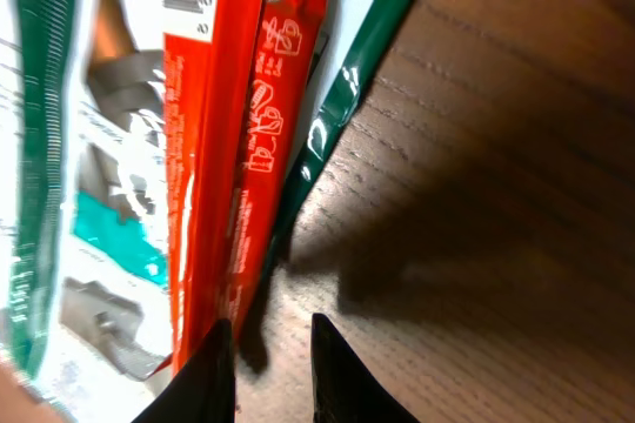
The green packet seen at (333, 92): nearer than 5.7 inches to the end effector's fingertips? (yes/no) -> yes
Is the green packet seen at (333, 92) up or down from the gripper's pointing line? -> up
